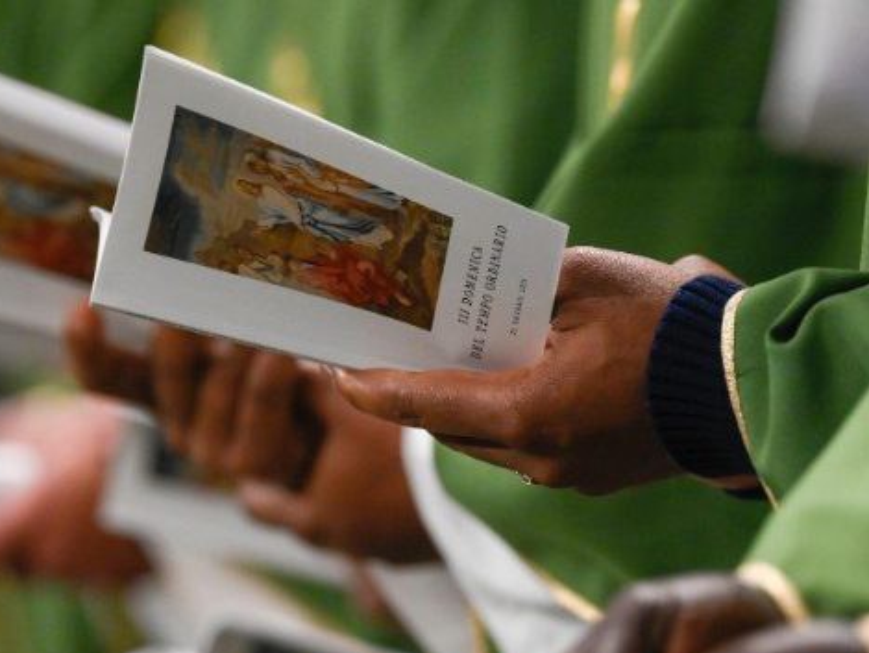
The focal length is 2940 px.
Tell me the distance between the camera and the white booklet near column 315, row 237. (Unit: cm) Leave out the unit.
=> 112.0
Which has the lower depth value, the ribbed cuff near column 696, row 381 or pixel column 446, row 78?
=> ribbed cuff near column 696, row 381
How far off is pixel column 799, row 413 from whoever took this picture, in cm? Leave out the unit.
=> 118.8
